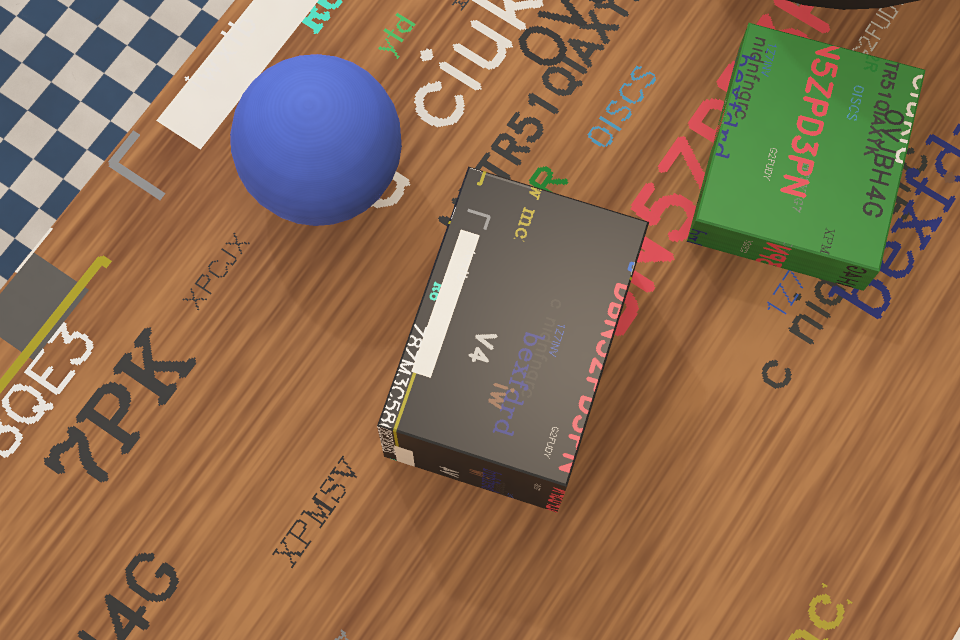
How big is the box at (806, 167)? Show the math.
Real size ≈ 9.3 cm
Endpoints: (780, 267), (839, 47)
Size in the image = √((839 − 780)² + (267 − 47)²) = 228 px
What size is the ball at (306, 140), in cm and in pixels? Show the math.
Real size ≈ 6.5 cm
Endpoints: (231, 146), (400, 133)
Size in the image = √((400 − 231)² + (146 − 133)²) = 169 px
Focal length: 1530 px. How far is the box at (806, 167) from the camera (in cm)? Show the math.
Distance from the camera = focal length × real size / size in the image = 1530 × 9.3 / 228 = 62.4 cm
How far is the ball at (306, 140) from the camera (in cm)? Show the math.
Distance from the camera = focal length × real size / size in the image = 1530 × 6.5 / 169 = 58.8 cm
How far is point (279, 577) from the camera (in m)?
0.58
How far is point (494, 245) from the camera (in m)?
0.56
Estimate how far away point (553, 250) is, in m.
0.56
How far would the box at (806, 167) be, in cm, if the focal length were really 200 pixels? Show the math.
Distance from the camera = focal length × real size / size in the image = 200 × 9.3 / 228 = 8.2 cm
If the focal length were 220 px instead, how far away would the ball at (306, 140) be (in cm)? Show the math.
Distance from the camera = focal length × real size / size in the image = 220 × 6.5 / 169 = 8.5 cm
